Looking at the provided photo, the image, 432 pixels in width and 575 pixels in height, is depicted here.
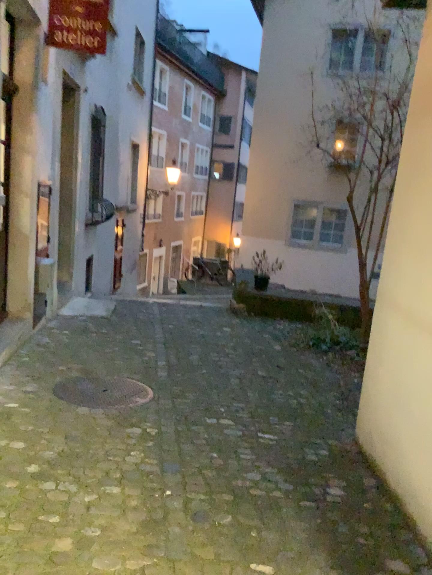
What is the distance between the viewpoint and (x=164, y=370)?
4.22 m

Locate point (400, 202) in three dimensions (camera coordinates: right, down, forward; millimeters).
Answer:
(980, -419, 2516)

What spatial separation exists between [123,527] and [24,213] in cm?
329

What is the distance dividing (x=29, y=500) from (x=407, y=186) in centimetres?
229

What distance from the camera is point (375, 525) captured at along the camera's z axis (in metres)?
2.22

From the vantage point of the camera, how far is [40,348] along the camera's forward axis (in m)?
4.20

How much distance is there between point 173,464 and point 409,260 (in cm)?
163

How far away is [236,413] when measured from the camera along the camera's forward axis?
338 centimetres

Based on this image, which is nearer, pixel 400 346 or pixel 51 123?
pixel 400 346

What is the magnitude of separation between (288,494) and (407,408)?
2.39 ft

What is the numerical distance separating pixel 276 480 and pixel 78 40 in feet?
11.4

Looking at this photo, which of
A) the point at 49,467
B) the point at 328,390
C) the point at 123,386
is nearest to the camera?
the point at 49,467

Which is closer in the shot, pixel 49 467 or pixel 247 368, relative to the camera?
pixel 49 467

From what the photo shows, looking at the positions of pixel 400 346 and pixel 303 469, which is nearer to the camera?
pixel 400 346

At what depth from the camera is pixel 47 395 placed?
3.23m

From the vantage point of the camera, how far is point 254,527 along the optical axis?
206 centimetres

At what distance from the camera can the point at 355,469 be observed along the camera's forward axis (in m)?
2.76

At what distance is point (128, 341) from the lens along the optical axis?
4711 mm

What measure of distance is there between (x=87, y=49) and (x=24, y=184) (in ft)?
4.40

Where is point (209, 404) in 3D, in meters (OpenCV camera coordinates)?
(-0.04, 0.91, 3.50)

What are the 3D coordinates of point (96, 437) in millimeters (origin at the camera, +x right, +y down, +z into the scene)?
(-679, 900, 2727)

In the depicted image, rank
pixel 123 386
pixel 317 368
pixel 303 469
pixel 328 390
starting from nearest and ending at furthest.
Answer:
1. pixel 303 469
2. pixel 123 386
3. pixel 328 390
4. pixel 317 368

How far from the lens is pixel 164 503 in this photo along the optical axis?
218 cm
